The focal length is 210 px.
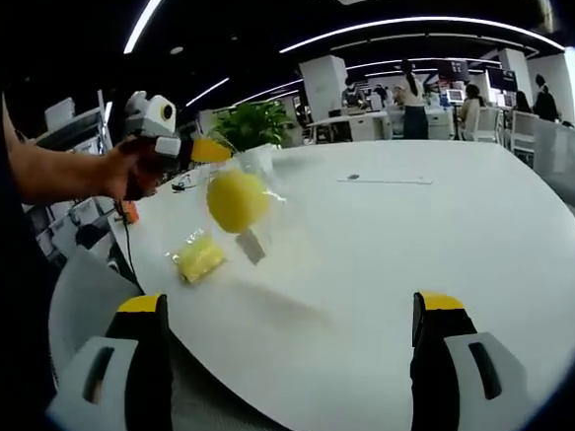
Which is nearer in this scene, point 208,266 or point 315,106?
point 208,266

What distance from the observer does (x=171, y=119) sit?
0.259m

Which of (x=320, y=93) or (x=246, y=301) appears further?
(x=320, y=93)

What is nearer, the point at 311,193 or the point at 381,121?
the point at 311,193

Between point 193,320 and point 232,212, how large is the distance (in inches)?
6.99

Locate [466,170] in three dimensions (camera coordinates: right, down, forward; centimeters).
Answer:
(54.9, -13.1, 45.2)

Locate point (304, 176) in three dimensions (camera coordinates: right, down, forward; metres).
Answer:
(0.060, -0.142, 0.738)

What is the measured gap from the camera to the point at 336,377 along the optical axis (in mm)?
154

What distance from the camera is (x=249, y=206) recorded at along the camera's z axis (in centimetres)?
23.9

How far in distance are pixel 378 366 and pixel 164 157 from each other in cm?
34.7

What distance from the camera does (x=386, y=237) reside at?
0.326 m

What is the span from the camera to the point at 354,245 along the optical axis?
33.3 cm

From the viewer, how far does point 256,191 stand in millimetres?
241

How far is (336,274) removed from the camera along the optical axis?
28.6cm

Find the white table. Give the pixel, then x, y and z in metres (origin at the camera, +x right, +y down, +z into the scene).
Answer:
(388, 268), at (0.143, 0.077, 0.265)

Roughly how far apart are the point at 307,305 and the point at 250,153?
27.52 inches

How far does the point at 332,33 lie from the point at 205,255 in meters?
4.312

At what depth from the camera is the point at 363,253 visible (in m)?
0.309
